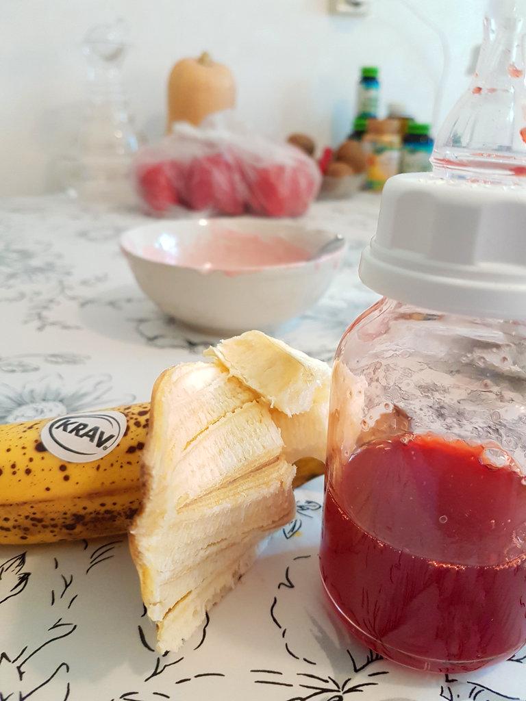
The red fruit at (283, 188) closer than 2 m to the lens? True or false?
True.

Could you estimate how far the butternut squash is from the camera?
0.905 m.

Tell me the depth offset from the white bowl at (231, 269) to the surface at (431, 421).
-0.108 m.

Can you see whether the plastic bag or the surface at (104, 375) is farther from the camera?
The plastic bag.

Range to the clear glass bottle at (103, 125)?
0.911 m.

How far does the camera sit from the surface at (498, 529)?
0.405 m.

